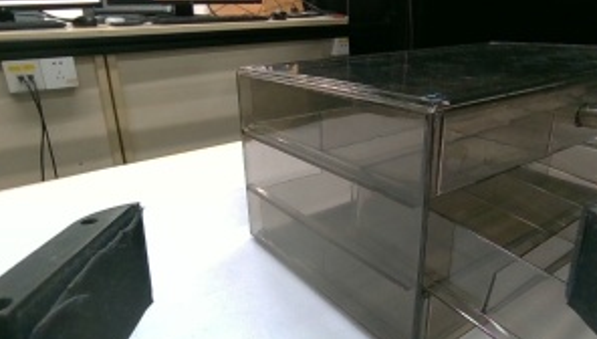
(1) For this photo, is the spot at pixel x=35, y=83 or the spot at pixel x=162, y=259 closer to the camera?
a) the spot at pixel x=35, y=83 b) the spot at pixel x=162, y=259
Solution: b
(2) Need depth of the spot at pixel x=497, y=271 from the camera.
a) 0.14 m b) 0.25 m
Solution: a
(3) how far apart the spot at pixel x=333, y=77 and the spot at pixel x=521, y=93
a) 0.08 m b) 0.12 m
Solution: a
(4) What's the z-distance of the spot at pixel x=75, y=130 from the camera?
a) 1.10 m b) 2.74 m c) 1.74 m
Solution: a
